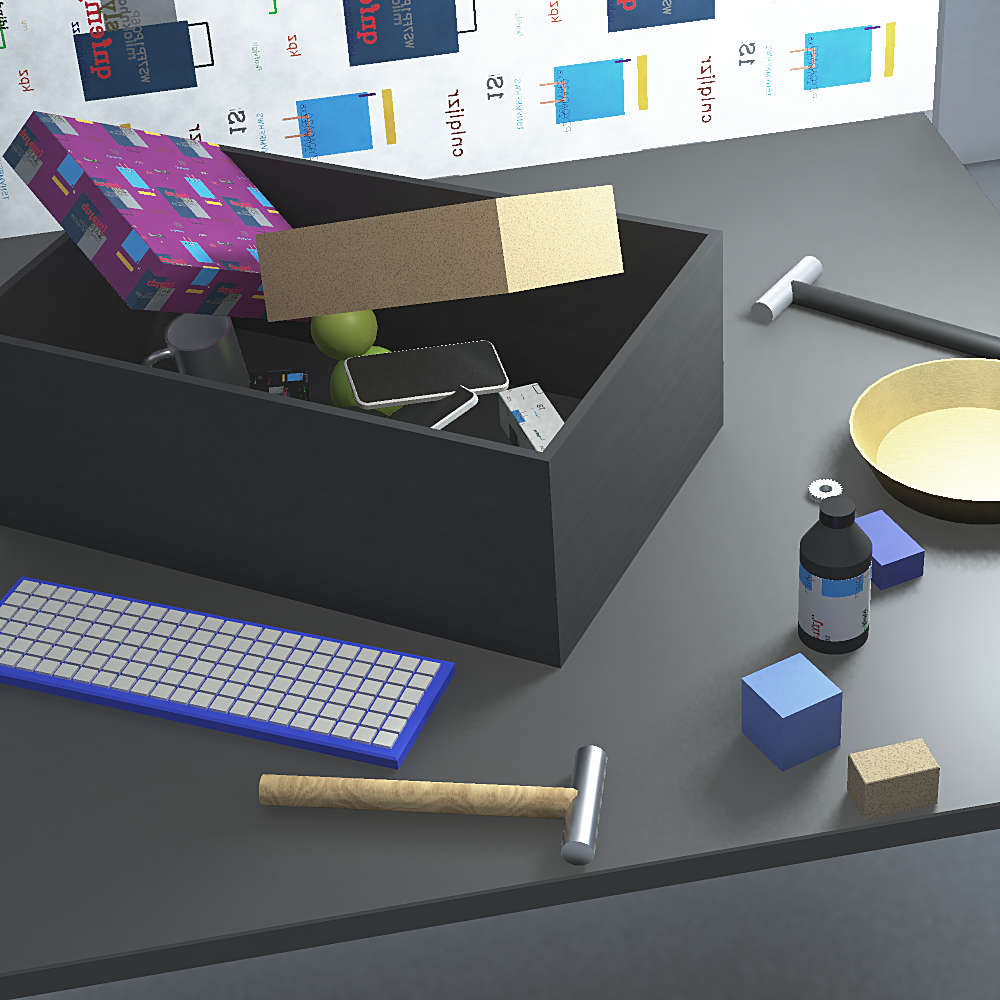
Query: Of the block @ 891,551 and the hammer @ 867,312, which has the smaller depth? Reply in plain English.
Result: Going with the block.
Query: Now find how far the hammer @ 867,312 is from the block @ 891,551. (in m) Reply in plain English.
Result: About 0.42 m apart.
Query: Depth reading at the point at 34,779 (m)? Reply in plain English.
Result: Estimated at 1.91 m.
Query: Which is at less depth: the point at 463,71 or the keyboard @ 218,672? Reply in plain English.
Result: That would be the keyboard @ 218,672.
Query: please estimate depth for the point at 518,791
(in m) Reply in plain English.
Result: The camera is 1.82 m from the point at 518,791.
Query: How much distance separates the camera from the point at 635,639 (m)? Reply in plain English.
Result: Around 2.01 m.
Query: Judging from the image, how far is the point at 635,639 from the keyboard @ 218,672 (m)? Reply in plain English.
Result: Approximately 0.37 m.
